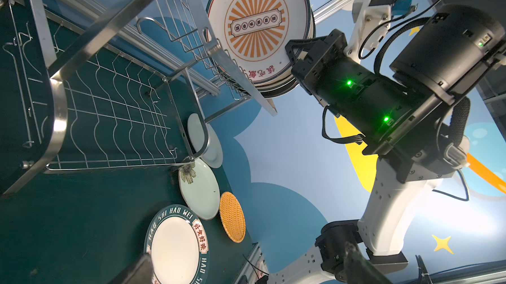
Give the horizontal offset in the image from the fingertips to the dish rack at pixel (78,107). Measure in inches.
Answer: left by 12.6
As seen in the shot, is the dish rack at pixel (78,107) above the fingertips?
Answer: yes
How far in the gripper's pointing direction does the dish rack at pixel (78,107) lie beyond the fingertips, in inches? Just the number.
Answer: 11.3
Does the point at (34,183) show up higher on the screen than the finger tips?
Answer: yes
